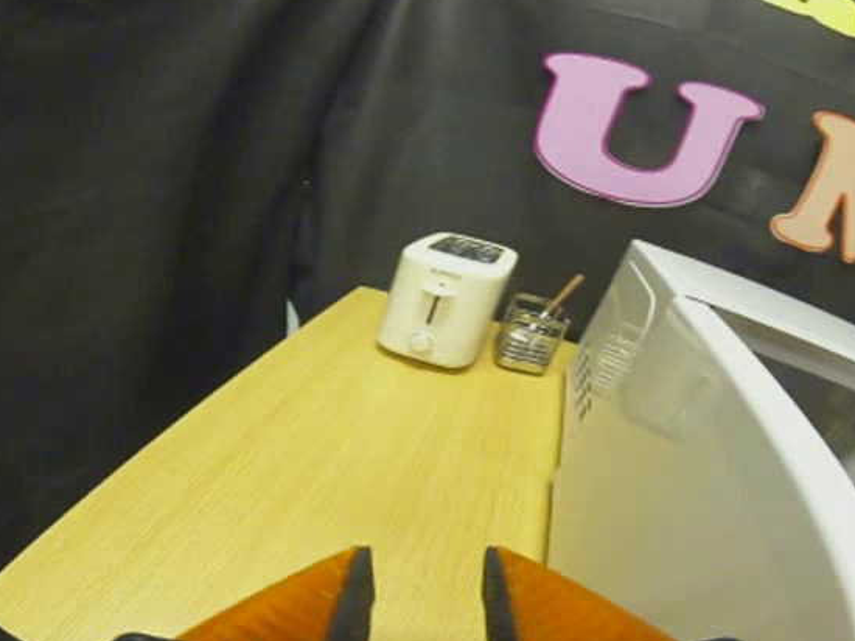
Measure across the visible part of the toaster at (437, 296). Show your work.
Actual size ≈ 12.8 cm
Endpoints: (391, 281), (493, 315)
Size in the image = sqrt((493 - 391)^2 + (315 - 281)^2) = 108 px
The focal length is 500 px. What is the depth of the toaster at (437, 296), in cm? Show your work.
Distance from the camera = focal length * actual size / size in the image = 500 * 12.8 / 108 = 59.3 cm
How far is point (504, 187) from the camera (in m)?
0.702
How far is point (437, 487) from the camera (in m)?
0.423
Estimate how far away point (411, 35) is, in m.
0.589
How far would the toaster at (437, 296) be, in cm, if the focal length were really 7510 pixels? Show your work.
Distance from the camera = focal length * actual size / size in the image = 7510 * 12.8 / 108 = 890.1 cm
